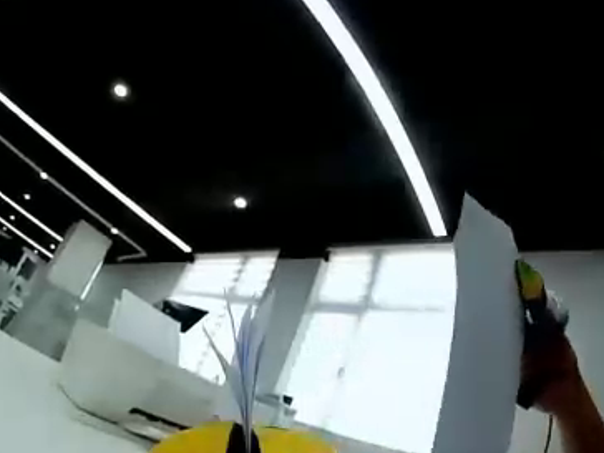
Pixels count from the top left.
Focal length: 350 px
Operator: Can you tell how far the point at [296, 357] is from the camera? Use m. Format: JSON
Robot: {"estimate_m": 3.07}
Operator: Compare the depth of the point at [420, 141] and the point at [102, 340]; which is closer to the camera? Format: JSON
Robot: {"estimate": "point at [102, 340]"}
Operator: So how far away from us is the point at [229, 206] in this picture? Use m. Format: JSON
Robot: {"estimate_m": 4.06}
